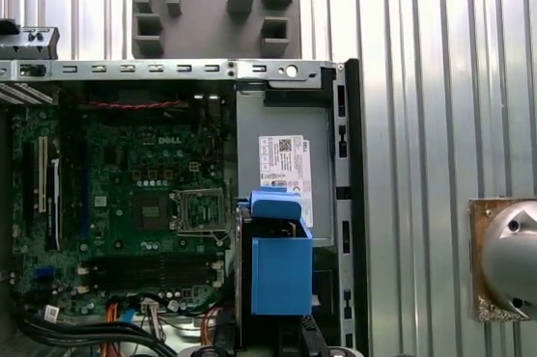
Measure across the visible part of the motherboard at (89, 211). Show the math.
Actual size ~ 24.7 cm
Endpoints: (14, 209), (229, 216)
Size in pixels = sqrt((229 - 14)**2 + (216 - 209)**2) = 215 px
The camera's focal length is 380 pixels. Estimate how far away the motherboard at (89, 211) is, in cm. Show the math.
Distance = focal length * actual size / size in pixels = 380 * 24.7 / 215 = 43.7 cm
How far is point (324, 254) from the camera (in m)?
0.320
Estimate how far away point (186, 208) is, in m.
0.447
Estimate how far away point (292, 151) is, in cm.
32.0
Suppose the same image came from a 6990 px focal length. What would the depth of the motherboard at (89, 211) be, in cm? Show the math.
Distance = focal length * actual size / size in pixels = 6990 * 24.7 / 215 = 803.0 cm
